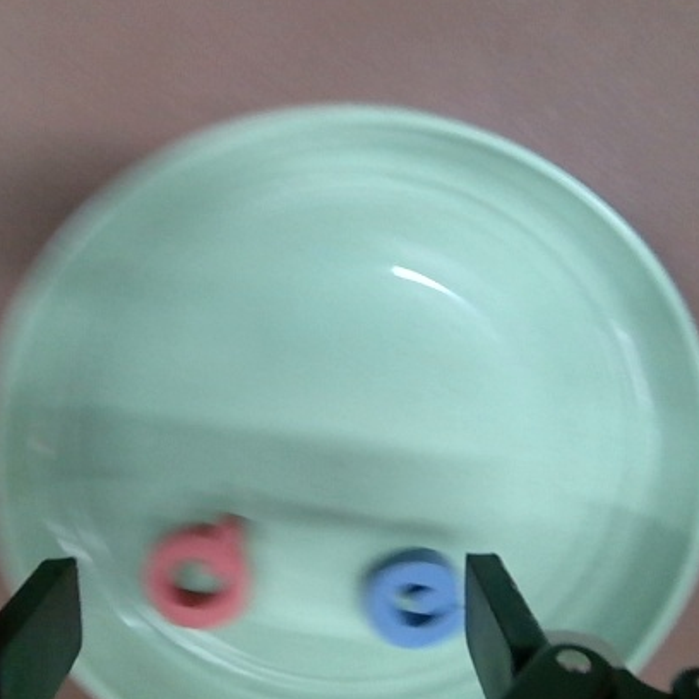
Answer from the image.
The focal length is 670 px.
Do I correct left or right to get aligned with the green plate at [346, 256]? The green plate at [346, 256]? right.
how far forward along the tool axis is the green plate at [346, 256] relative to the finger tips It's 1.3 in.
